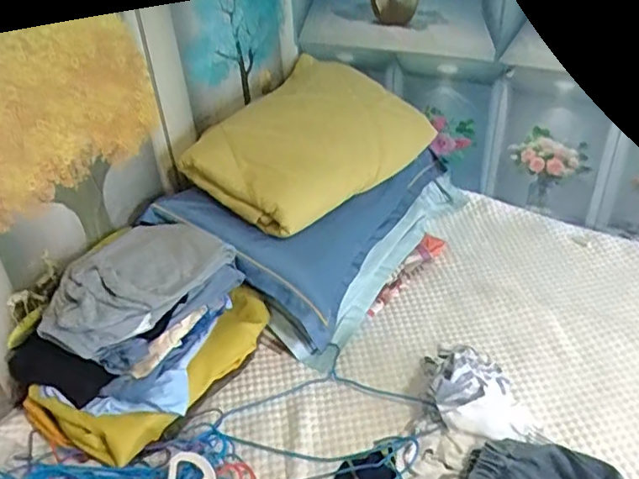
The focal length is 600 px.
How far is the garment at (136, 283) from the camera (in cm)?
109.7
